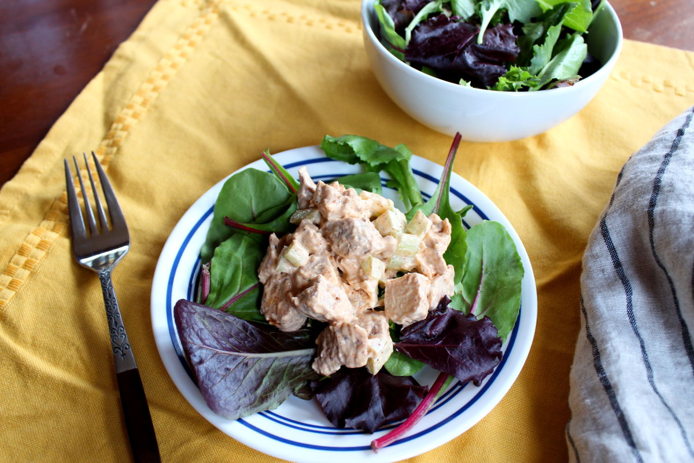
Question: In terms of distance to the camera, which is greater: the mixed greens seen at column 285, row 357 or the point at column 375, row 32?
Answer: the point at column 375, row 32

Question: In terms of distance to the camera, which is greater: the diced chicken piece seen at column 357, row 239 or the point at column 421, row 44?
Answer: the point at column 421, row 44

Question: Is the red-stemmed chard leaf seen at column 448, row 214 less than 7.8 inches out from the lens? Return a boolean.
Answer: false

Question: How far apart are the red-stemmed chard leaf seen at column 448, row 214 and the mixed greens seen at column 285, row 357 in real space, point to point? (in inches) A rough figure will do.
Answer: 5 inches

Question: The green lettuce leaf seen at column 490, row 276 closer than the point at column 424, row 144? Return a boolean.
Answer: true

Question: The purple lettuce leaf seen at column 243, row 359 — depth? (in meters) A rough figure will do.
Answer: 0.34 meters

